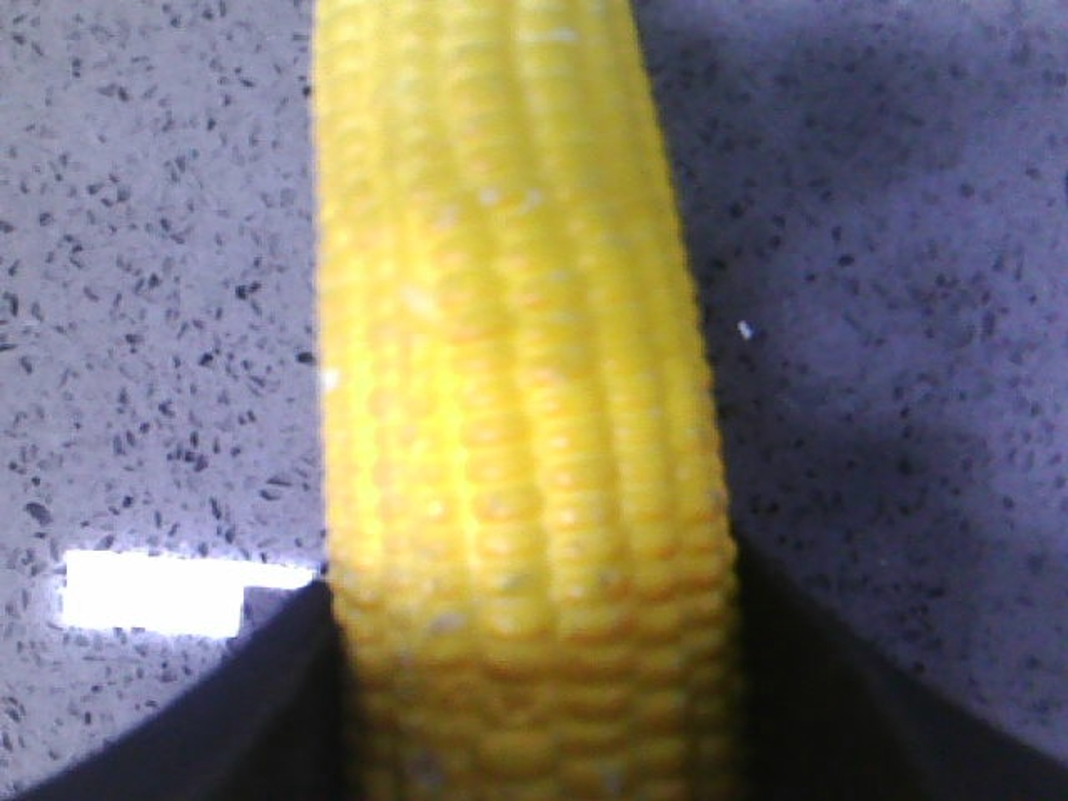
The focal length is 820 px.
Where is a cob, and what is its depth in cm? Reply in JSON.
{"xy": [519, 453], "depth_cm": 7.9}
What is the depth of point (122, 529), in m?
0.132
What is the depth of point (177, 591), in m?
0.131
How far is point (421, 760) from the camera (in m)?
0.079
